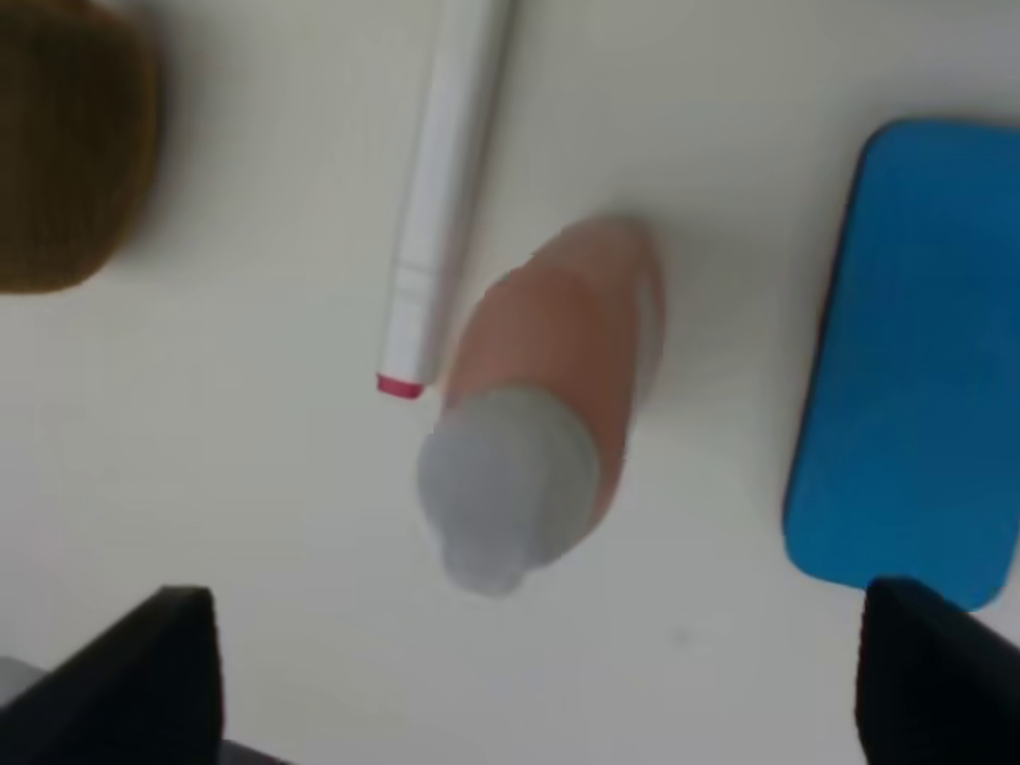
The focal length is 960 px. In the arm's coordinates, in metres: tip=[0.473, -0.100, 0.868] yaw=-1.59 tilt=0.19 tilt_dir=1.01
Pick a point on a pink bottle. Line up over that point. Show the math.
Pink bottle: pixel (550, 375)
Going straight down, the gripper lands at: (566, 550)
Error right in the picture ≈ -0.005 m
Error up in the picture ≈ 0.021 m
Picture right, in the arm's axes = (cos(yaw), sin(yaw)) = (cos(-1.59), sin(-1.59)) = (-0.019, -1.000)
Picture up, in the arm's axes = (-sin(yaw), cos(yaw)) = (1.000, -0.019)
Move = error right × picture right + error up × picture up = -0.005 × (-0.019, -1.000) + 0.021 × (1.000, -0.019) = (0.021, 0.005) m
New position = tip + move = (0.473, -0.100) + (0.021, 0.005) = (0.494, -0.095) m
Length of the move = √(0.021² + 0.005²) = 0.022 m
Lined up before moving (within 0.02 m)? 0.022 ≥ 0.02, so no
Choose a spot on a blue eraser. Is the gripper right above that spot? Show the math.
Blue eraser: pixel (907, 432)
Going straight down, the gripper lands at: (566, 550)
Error right in the picture ≈ 0.068 m
Error up in the picture ≈ -0.010 m (measured in the arm's xy plane; from this camera angle, the point appears above the landing spot)
Picture right, in the arm's axes = (cos(yaw), sin(yaw)) = (cos(-1.59), sin(-1.59)) = (-0.019, -1.000)
Picture up, in the arm's axes = (-sin(yaw), cos(yaw)) = (1.000, -0.019)
Move = error right × picture right + error up × picture up = 0.068 × (-0.019, -1.000) + (-0.010) × (1.000, -0.019) = (-0.011, -0.068) m
New position = tip + move = (0.473, -0.100) + (-0.011, -0.068) = (0.462, -0.168) m
Length of the move = √((-0.011)² + (-0.068)²) = 0.069 m
Lined up (within 0.02 m)? 0.069 ≥ 0.02, so no
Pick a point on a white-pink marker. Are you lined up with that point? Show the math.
White-pink marker: pixel (450, 177)
Going straight down, the gripper lands at: (566, 550)
Error right in the picture ≈ -0.041 m
Error up in the picture ≈ 0.045 m
Picture right, in the arm's axes = (cos(yaw), sin(yaw)) = (cos(-1.59), sin(-1.59)) = (-0.019, -1.000)
Picture up, in the arm's axes = (-sin(yaw), cos(yaw)) = (1.000, -0.019)
Move = error right × picture right + error up × picture up = -0.041 × (-0.019, -1.000) + 0.045 × (1.000, -0.019) = (0.046, 0.040) m
New position = tip + move = (0.473, -0.100) + (0.046, 0.040) = (0.519, -0.060) m
Length of the move = √(0.046² + 0.040²) = 0.061 m
Lined up (within 0.02 m)? 0.061 ≥ 0.02, so no
